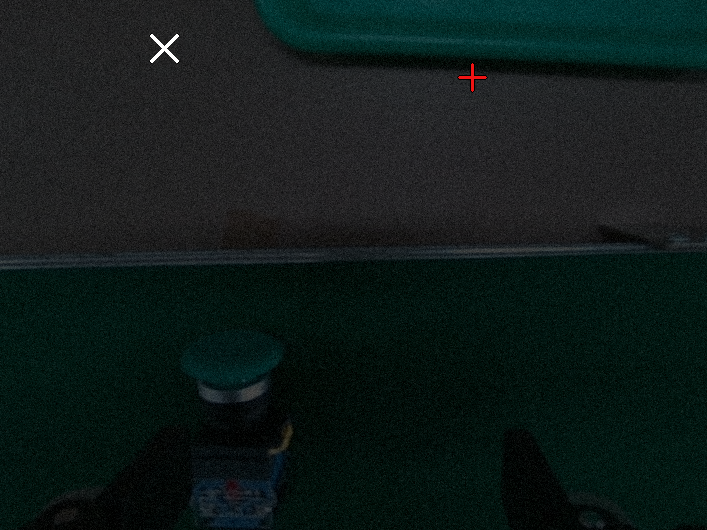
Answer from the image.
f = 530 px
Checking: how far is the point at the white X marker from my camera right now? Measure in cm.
roughly 27.9 cm

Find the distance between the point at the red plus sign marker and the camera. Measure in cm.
roughly 27.0 cm

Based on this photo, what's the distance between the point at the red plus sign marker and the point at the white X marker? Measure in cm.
roughly 16.2 cm

